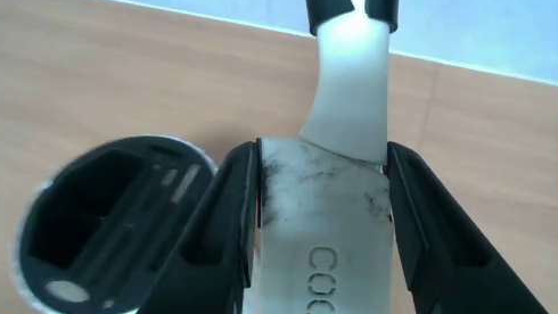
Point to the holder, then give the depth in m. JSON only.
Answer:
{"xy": [101, 244], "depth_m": 0.291}

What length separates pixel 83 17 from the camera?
32.40 inches

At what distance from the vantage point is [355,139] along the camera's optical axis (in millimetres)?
121

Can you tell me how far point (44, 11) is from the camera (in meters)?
0.85

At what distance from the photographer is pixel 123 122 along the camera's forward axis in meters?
0.66

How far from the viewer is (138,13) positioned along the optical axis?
0.80m

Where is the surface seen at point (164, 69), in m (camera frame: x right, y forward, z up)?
(-0.221, 0.736, 0.169)

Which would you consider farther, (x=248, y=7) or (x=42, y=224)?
(x=248, y=7)

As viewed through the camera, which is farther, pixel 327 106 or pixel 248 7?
pixel 248 7

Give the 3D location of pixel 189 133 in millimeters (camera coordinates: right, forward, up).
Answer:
(-146, 623, 38)

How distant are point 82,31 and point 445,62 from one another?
72.6 cm

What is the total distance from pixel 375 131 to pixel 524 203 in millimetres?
487

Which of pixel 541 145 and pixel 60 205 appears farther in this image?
pixel 541 145

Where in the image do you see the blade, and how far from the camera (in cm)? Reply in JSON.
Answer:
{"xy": [325, 266], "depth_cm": 12.0}

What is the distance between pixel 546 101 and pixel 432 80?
17.4cm

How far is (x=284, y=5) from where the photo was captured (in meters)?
0.66

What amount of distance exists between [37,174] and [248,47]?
0.41m

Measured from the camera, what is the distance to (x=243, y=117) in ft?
2.11

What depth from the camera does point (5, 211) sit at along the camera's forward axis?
0.55 m
